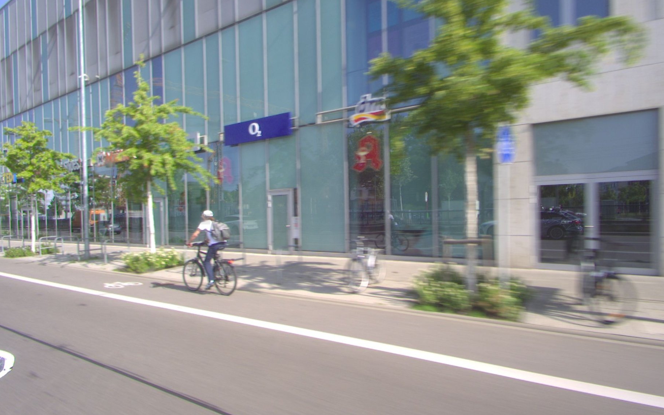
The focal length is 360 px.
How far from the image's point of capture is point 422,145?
8469mm

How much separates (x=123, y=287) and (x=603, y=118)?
39.1ft

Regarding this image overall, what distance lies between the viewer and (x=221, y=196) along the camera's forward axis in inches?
804

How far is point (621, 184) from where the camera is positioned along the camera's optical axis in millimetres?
8172

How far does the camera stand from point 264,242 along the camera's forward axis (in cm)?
1409

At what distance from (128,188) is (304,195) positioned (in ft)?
20.4

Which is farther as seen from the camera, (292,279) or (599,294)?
(292,279)

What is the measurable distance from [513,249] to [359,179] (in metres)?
60.6

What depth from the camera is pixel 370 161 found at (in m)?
68.5

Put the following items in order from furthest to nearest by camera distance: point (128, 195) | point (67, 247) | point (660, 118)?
point (67, 247) > point (128, 195) > point (660, 118)

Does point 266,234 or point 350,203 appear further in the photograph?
point 266,234

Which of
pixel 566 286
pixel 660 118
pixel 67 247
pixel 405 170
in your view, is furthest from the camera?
pixel 405 170

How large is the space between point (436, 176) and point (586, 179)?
12.0 feet

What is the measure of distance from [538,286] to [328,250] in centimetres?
678

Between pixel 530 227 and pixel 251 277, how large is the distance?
728 centimetres

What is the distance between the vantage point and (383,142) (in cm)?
1129

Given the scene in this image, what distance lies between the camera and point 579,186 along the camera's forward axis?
8.63 m

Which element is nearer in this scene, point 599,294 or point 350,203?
point 599,294

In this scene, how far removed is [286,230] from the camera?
13.5 meters

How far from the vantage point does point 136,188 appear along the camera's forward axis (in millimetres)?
12340

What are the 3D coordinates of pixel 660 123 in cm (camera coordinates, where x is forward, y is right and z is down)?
(787, 714, -176)

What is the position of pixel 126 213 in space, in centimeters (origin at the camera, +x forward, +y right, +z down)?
(1909, -1100, 30)

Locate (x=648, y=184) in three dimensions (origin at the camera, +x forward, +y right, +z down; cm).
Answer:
(791, 695, -47)
